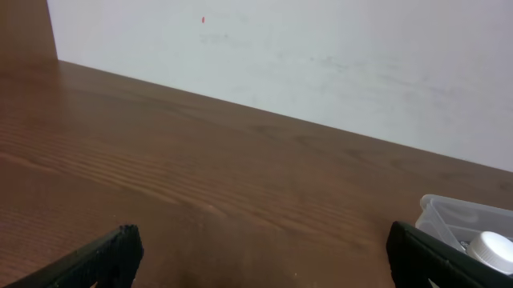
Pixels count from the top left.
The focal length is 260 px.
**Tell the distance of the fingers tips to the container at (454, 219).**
~29.1 cm.

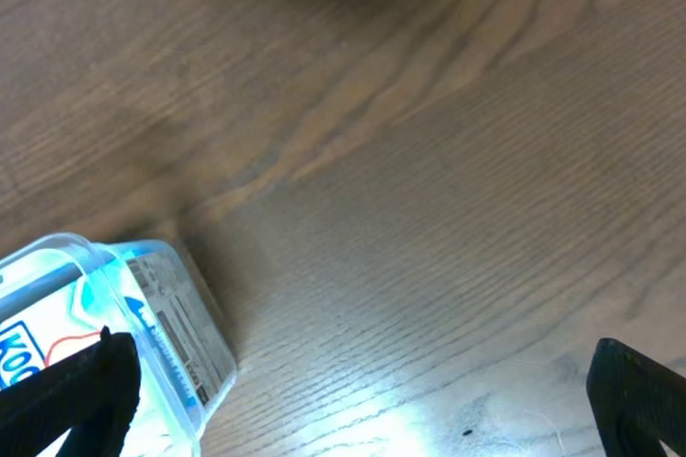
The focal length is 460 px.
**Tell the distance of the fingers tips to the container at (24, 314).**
~27.9 cm.

